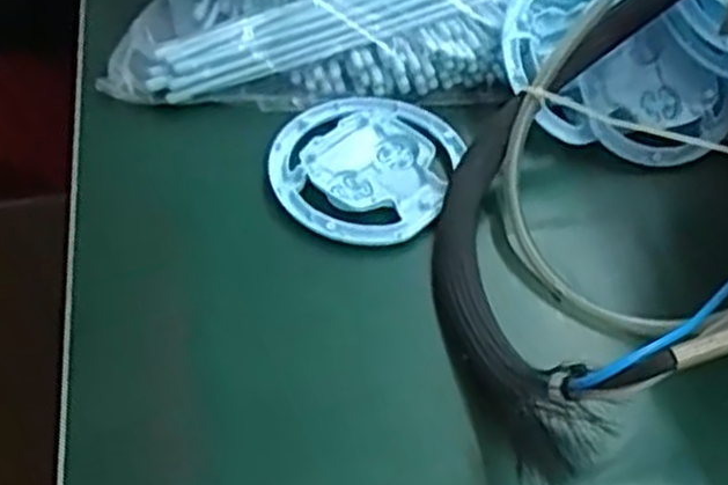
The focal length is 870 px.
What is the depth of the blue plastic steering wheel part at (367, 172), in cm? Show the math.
Edge pixels: (268, 153), (465, 153)
Actual size: about 10.7 cm
Size in the image = 465 - 268 = 197 px
Distance from the camera = focal length * actual size / size in the image = 870 * 10.7 / 197 = 47.3 cm
